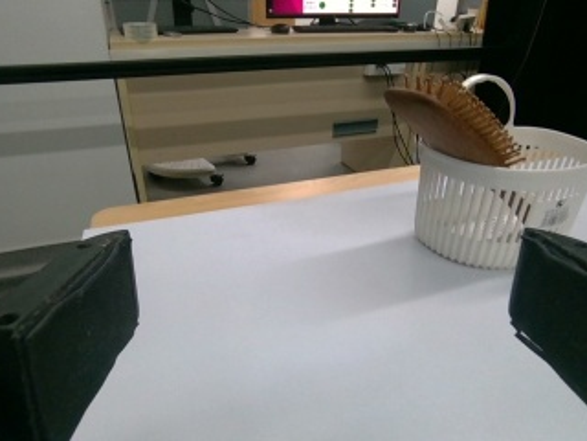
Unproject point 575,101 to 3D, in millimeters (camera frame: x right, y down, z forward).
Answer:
(1030, -434, 1484)

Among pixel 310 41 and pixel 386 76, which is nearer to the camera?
pixel 310 41

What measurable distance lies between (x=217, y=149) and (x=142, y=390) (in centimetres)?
136.2

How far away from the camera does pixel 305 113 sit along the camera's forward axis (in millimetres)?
1589

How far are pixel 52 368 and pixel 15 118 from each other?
1.466m

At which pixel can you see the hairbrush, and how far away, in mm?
(448,120), 305 mm

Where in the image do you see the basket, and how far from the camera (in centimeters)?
(499, 201), 33.7 centimeters

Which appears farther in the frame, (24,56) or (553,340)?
(24,56)

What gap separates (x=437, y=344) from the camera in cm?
29.1

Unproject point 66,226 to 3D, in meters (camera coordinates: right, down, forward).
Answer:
(-0.828, 0.023, 1.418)

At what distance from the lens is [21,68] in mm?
922

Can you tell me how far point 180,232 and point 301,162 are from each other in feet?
6.482

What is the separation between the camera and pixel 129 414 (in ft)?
0.766

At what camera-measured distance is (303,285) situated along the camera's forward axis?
349 millimetres

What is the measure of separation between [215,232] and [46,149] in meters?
1.150

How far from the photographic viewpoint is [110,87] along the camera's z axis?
1.269m

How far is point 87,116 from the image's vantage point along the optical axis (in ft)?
4.205

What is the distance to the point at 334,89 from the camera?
1.577 m

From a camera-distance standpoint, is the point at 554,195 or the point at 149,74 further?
the point at 149,74
